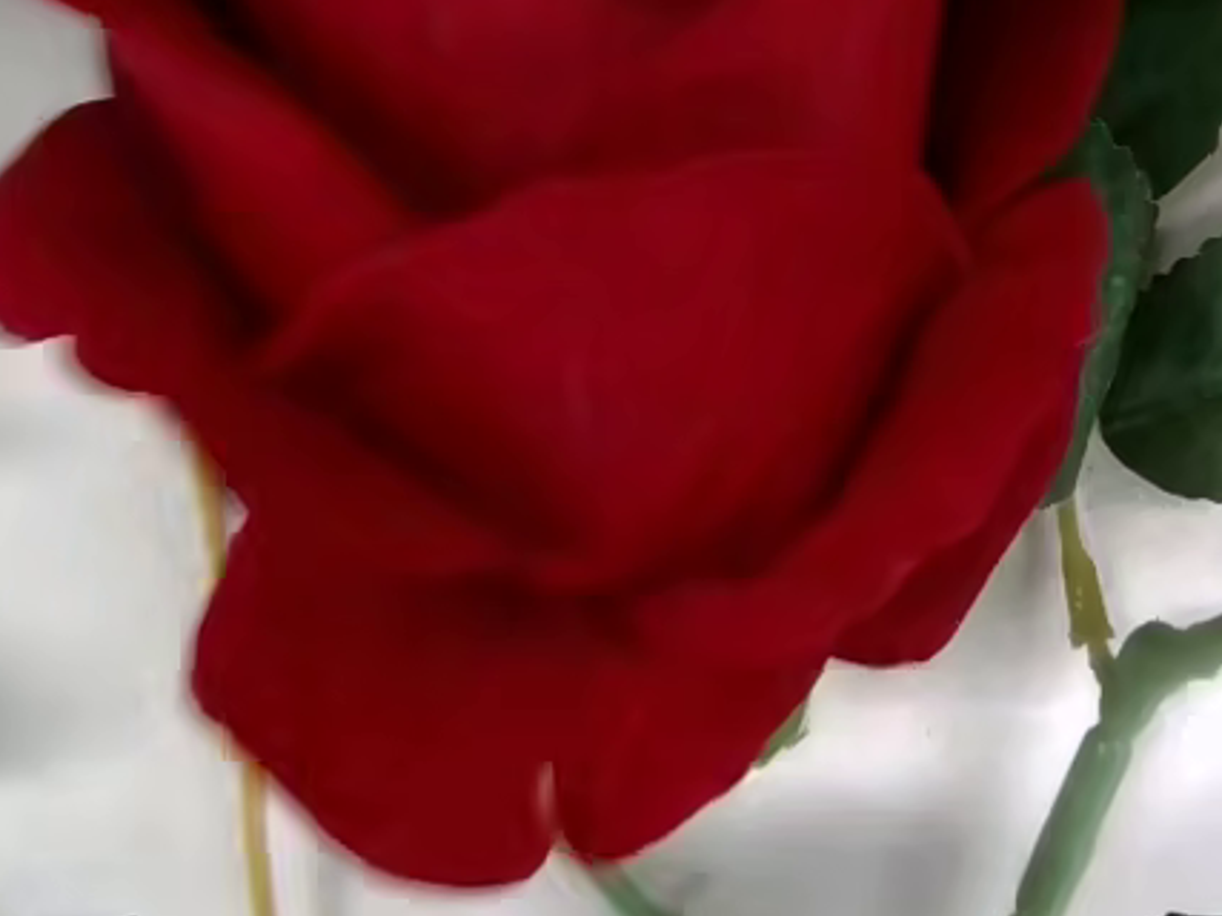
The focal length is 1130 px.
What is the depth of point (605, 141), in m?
0.065
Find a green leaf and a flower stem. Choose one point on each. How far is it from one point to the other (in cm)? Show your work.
Green leaf: pixel (1203, 379), depth: about 10.8 cm
Flower stem: pixel (1151, 665), depth: about 13.1 cm
Offset in the image plane: about 3.4 cm
Depth offset = 13.1 - 10.8 = 2.3 cm
Total distance = sqrt(offset in the image plane^2 + depth offset^2) = sqrt(3.4^2 + 2.3^2) = 4.1 cm
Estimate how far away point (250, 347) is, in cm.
7.4
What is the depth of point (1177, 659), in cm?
13.0
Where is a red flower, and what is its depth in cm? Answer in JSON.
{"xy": [579, 264], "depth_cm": 6.5}
